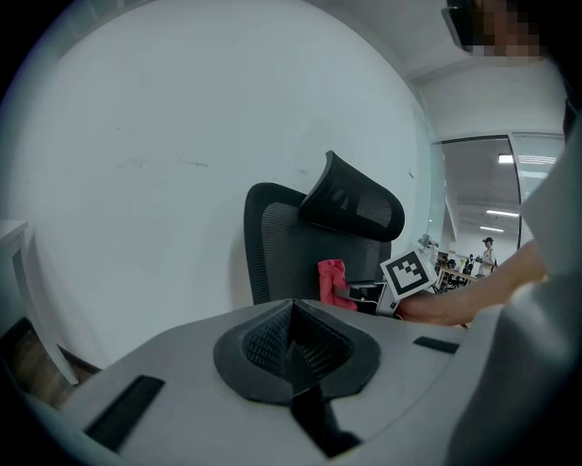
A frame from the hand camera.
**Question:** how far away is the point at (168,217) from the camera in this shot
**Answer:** 25.4 cm

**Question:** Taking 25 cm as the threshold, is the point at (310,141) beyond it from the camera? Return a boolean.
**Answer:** true

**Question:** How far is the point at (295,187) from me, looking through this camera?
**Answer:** 38.0 cm

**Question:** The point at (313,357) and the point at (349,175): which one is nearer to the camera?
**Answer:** the point at (313,357)

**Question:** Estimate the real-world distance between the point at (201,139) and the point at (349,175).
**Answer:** 37.2 cm

